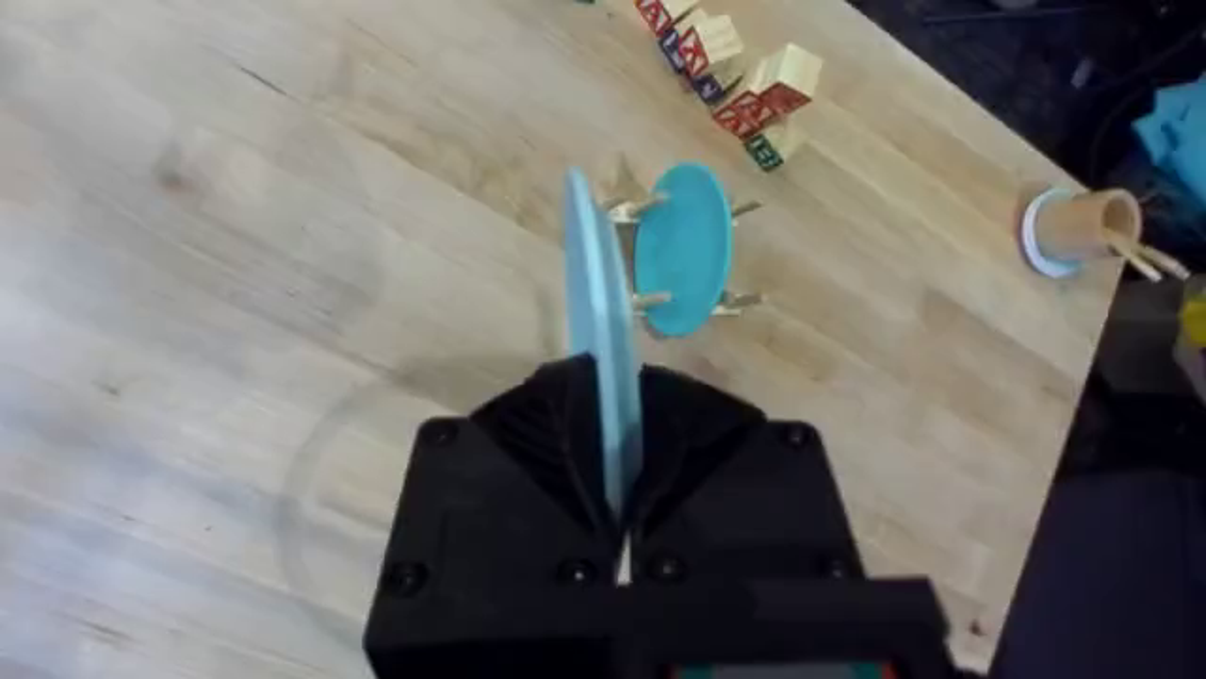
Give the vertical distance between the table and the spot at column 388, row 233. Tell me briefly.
Its height is 0.0 centimeters.
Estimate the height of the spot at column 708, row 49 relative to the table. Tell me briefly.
Its height is 6.1 centimeters.
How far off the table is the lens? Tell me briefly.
It's 48.1 centimeters up.
